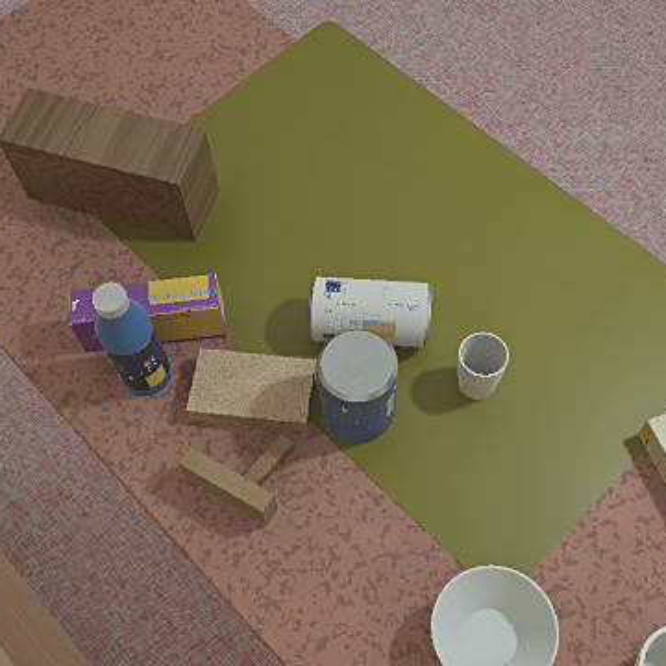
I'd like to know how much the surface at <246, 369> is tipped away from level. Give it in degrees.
0 degrees
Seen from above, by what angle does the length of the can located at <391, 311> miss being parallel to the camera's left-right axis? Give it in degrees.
5 degrees
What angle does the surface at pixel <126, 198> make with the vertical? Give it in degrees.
0 degrees
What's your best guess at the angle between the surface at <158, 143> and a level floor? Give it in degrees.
0 degrees
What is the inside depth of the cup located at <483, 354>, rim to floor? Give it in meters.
0.060 metres
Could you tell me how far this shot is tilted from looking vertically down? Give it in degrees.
28 degrees
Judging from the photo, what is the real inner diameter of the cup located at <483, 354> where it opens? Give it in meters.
0.044 metres
